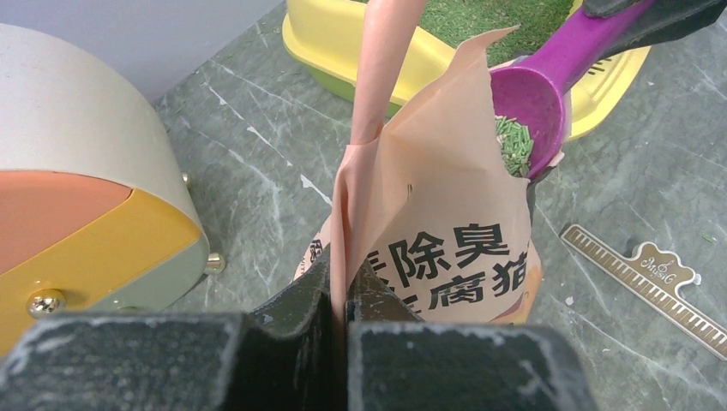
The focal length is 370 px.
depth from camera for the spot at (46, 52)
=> approximately 0.285m
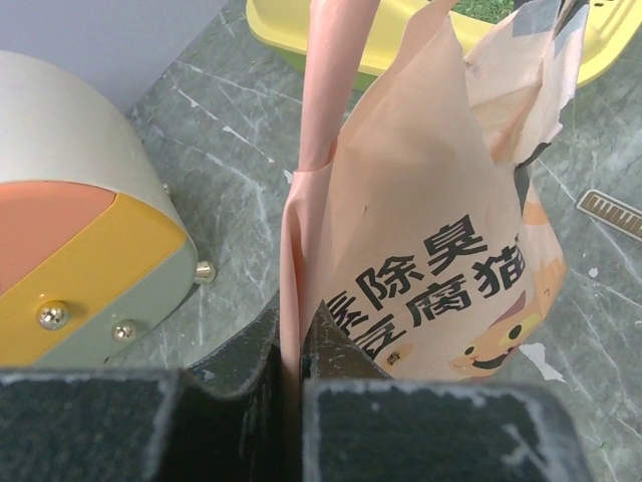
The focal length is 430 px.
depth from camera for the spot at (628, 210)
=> approximately 0.348m
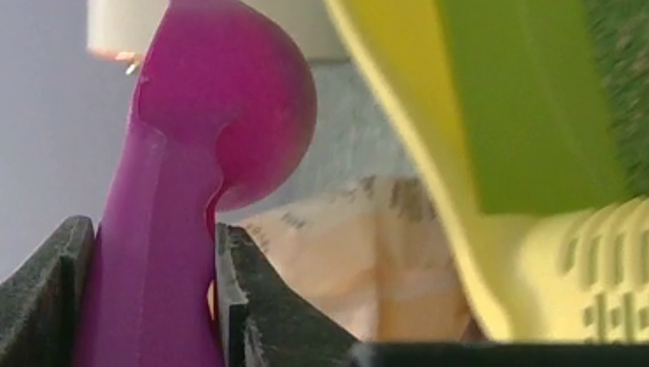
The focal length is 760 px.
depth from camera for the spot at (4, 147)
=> approximately 0.913m
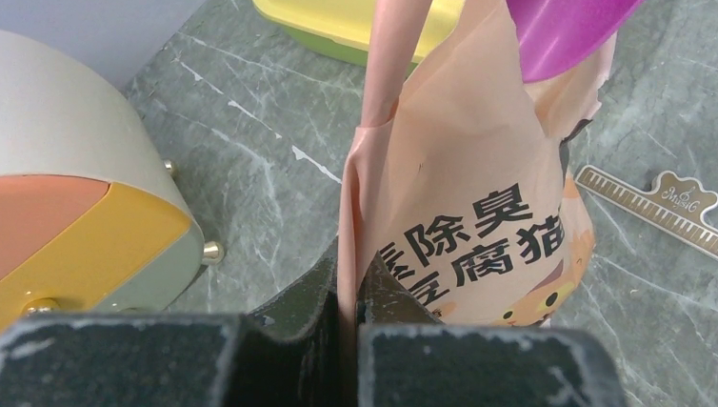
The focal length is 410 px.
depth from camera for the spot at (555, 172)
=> approximately 0.155m
